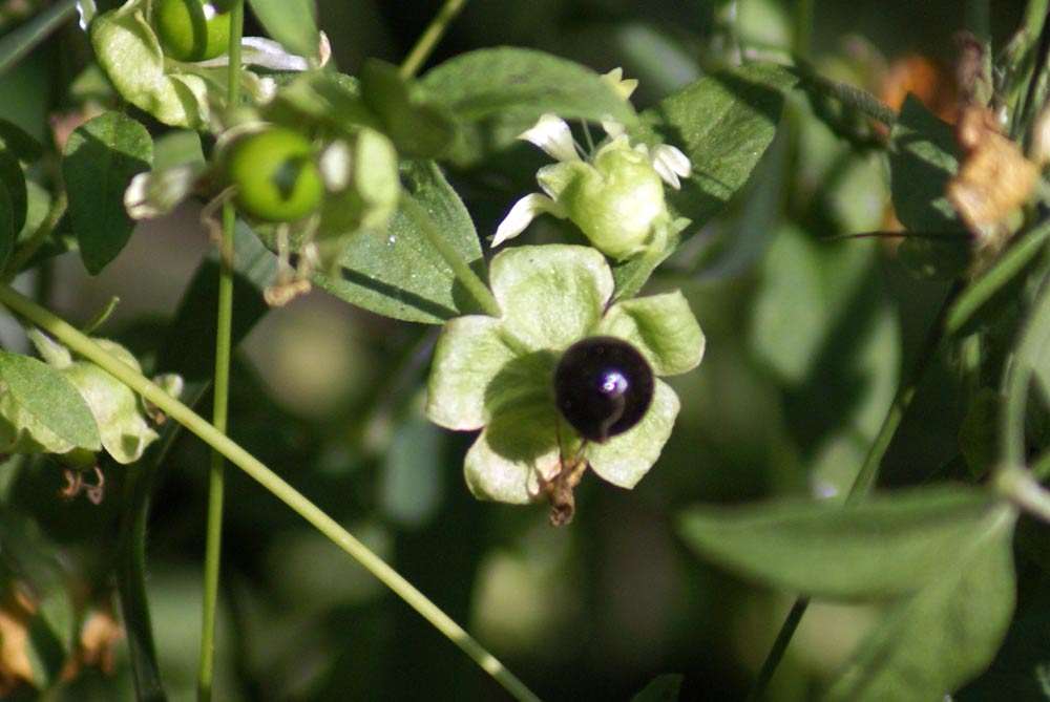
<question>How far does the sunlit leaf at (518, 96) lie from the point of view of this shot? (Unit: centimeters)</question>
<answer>About 13.4 centimeters</answer>
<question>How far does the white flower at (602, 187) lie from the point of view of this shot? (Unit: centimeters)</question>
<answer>About 15.9 centimeters</answer>
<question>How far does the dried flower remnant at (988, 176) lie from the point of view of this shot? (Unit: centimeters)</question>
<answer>About 14.1 centimeters</answer>
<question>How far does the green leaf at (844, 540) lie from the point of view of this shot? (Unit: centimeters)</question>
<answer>About 12.0 centimeters</answer>
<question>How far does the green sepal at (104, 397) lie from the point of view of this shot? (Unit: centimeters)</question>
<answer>About 16.5 centimeters</answer>
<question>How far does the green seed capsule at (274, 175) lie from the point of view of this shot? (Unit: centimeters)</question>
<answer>About 13.8 centimeters</answer>
